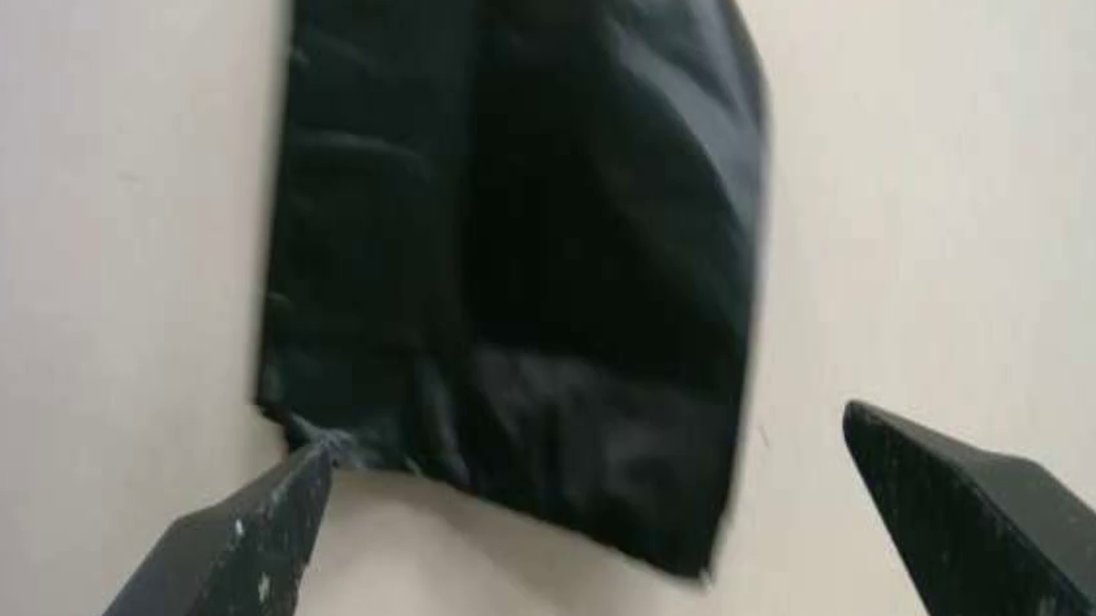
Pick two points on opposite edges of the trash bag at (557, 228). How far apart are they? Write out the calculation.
Real size ≈ 29.1 cm
Edge pixels: (274, 202), (757, 247)
Size in the image = sqrt((757 - 274)^2 + (247 - 202)^2) = 485 px
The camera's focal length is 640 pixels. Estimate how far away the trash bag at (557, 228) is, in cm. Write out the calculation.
Depth = focal length * real size / size in the image = 640 * 29.1 / 485 = 38.4 cm
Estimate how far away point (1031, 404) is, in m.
0.37
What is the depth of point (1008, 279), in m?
0.37
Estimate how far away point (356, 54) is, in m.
0.39
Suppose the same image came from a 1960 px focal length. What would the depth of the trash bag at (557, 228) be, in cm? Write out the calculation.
Depth = focal length * real size / size in the image = 1960 * 29.1 / 485 = 117.6 cm
